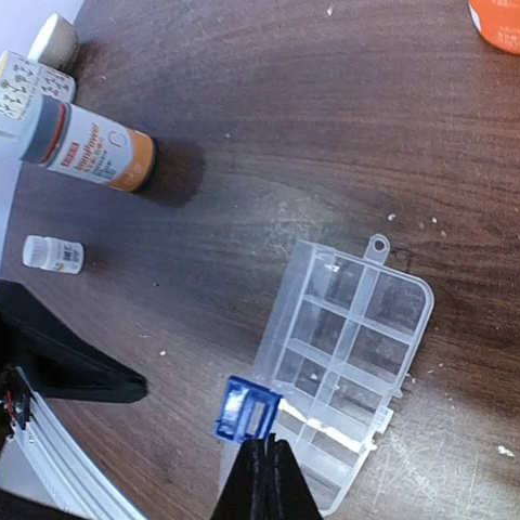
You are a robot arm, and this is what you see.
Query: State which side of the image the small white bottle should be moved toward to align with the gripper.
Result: Right
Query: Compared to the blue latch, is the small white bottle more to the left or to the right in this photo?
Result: Left
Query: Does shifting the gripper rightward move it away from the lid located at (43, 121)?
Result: Yes
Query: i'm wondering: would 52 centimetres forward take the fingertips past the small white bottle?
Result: Yes
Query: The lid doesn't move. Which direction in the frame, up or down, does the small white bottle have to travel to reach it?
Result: Up
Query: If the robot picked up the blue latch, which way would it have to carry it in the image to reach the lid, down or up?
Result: Up
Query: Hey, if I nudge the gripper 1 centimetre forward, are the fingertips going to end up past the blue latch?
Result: No
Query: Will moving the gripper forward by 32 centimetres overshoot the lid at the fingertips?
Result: Yes
